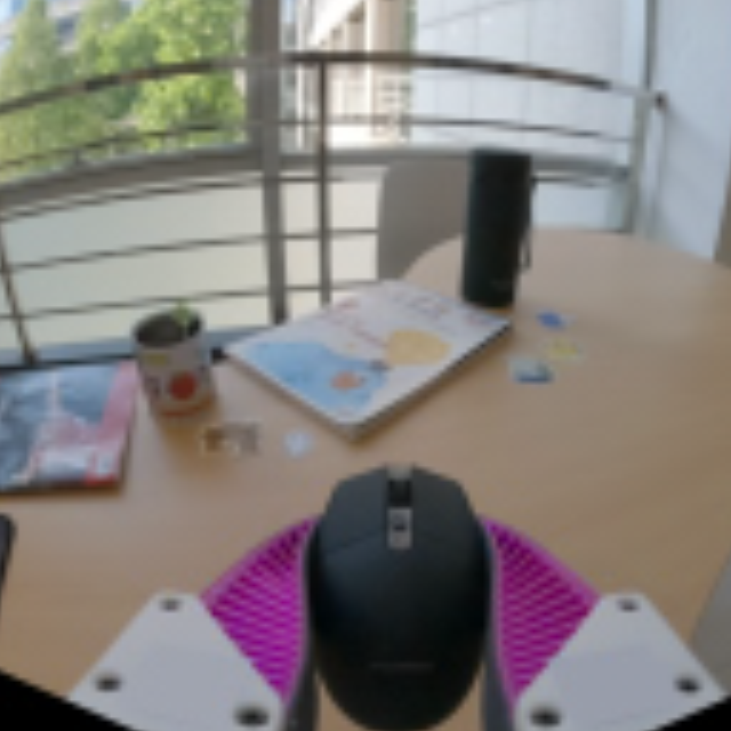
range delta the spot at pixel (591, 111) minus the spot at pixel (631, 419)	1.488 m
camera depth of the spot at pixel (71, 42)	1.290 m
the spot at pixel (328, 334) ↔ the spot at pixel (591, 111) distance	2.080 m
